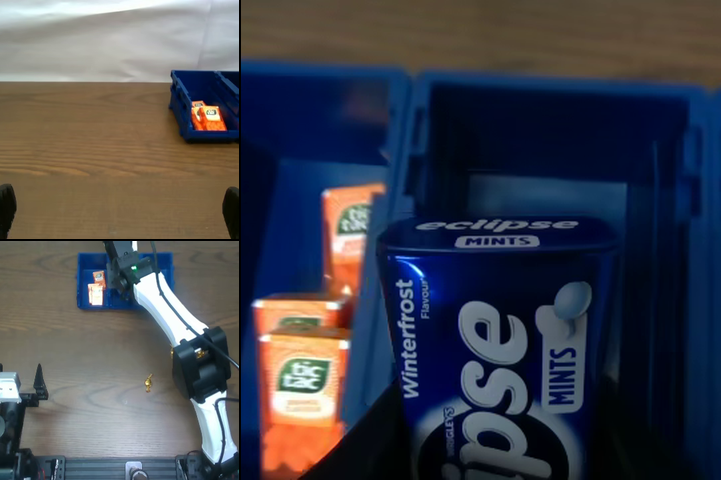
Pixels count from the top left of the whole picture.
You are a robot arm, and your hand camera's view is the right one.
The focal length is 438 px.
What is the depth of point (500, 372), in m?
0.063
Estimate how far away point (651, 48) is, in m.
0.239
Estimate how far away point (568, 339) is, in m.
0.063
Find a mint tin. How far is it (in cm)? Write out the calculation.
Location: (494, 348)
Opposite edges: (393, 349), (601, 347)
Apparent size = sqrt((601 - 393)**2 + (349 - 347)**2) = 208 px
Physical size ~ 3.1 cm
Depth = focal length * physical size / apparent size = 438 * 3.1 / 208 = 6.5 cm
